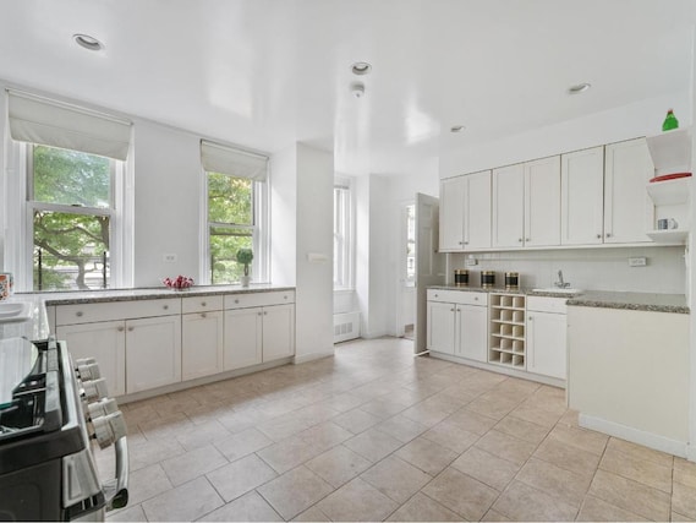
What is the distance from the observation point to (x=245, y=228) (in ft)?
14.0

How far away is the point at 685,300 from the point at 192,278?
4323 millimetres

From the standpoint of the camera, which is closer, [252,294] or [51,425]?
[51,425]

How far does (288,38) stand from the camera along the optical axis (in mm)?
2176

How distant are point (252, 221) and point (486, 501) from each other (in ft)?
12.2

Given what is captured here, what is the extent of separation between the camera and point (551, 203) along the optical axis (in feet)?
11.4

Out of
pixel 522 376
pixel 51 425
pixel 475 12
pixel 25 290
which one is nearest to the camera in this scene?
pixel 51 425

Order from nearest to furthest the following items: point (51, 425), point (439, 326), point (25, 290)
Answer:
1. point (51, 425)
2. point (25, 290)
3. point (439, 326)

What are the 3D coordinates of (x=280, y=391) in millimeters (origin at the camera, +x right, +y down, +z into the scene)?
(-625, 1210, 3172)

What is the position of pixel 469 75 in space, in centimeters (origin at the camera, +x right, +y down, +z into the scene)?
(93, -142, 259)

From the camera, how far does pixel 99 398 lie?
1.01 metres

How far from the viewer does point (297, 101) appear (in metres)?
3.01

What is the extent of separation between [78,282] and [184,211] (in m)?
1.14

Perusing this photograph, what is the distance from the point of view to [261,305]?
374cm

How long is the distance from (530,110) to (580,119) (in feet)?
1.92

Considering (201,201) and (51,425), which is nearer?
(51,425)

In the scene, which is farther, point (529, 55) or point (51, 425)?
point (529, 55)

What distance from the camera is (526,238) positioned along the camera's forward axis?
3658 mm

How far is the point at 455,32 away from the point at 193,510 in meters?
3.02

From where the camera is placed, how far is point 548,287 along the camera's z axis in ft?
12.2

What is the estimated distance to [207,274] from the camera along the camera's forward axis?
3907 millimetres

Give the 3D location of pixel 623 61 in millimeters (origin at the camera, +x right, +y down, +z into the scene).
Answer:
(1966, -1422, 2396)

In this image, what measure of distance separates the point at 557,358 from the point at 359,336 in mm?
2886
